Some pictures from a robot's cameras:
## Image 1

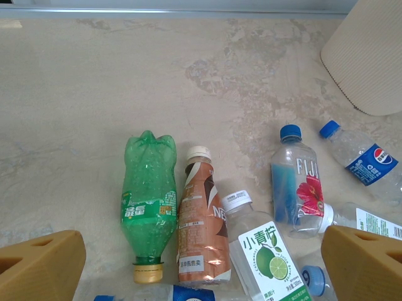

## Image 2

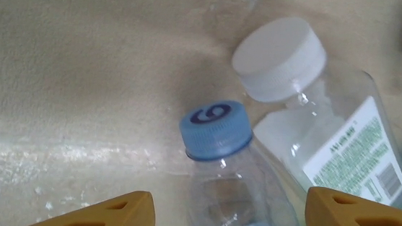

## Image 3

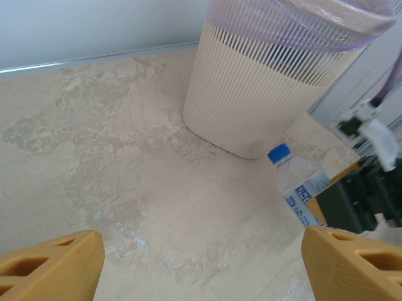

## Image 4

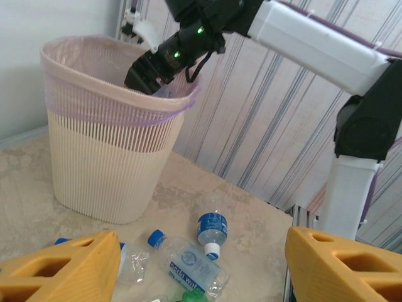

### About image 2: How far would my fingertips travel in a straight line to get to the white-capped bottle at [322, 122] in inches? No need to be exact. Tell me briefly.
3 in from the fingertips.

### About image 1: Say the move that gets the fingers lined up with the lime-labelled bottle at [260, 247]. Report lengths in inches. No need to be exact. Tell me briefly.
3 in to the right and 6 in down, then it's aligned.

